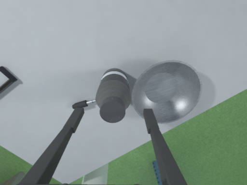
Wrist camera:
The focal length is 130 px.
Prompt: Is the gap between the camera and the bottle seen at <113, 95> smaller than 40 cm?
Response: yes

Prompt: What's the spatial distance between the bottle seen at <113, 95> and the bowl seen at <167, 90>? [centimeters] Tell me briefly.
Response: Close to 14.1 cm.

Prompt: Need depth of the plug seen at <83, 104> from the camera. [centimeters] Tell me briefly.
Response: About 25.0 cm from the camera.

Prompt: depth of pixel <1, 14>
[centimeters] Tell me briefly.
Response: 19.3 cm or so.

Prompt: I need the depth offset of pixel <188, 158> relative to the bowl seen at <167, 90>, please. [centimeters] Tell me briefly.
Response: 108.5 cm farther.

